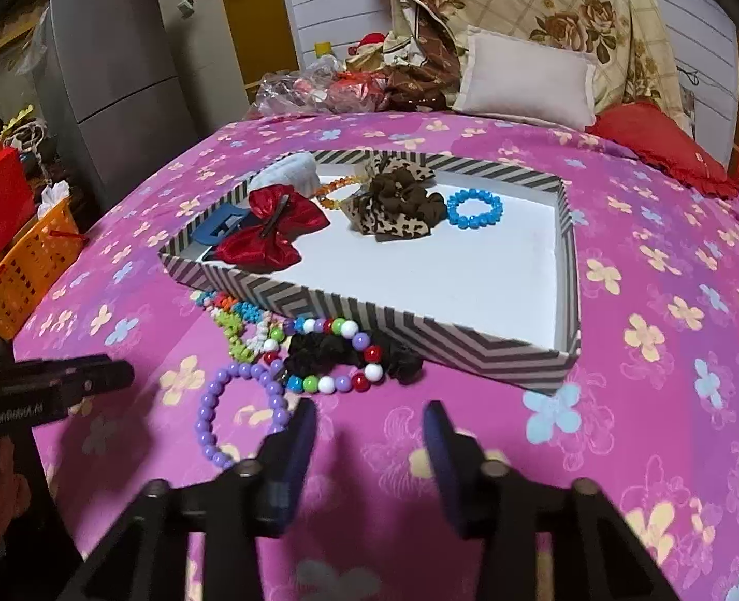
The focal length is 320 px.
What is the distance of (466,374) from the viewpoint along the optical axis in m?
0.165

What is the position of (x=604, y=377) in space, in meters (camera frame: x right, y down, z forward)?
(0.140, 0.042, 0.147)

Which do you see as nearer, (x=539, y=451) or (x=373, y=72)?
(x=539, y=451)

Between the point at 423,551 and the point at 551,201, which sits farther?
the point at 551,201

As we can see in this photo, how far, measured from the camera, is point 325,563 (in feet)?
0.337

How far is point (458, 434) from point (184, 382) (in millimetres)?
182

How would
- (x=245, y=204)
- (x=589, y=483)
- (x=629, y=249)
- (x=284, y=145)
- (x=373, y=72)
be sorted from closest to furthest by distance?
1. (x=589, y=483)
2. (x=629, y=249)
3. (x=245, y=204)
4. (x=284, y=145)
5. (x=373, y=72)

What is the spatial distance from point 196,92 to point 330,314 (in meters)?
1.887

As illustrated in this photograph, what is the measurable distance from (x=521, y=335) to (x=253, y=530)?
173 millimetres

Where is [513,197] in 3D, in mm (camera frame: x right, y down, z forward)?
(149, -109, 294)

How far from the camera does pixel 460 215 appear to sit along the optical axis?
0.913 ft

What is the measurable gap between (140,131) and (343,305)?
4.706 ft

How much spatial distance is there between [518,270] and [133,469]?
30.2 centimetres

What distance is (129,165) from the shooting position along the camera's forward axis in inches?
37.55

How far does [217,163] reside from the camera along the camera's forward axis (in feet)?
1.873

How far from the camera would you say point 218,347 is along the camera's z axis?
203mm

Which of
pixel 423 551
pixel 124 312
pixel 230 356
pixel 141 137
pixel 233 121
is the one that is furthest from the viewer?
pixel 233 121

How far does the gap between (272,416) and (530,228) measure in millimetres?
255

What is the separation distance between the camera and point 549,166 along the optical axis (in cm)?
36.6

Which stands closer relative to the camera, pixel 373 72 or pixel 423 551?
pixel 423 551

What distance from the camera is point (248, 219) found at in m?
0.274

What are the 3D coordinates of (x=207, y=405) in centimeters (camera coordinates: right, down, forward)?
(-9.8, 6.2, 16.6)

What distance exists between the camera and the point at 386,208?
265mm
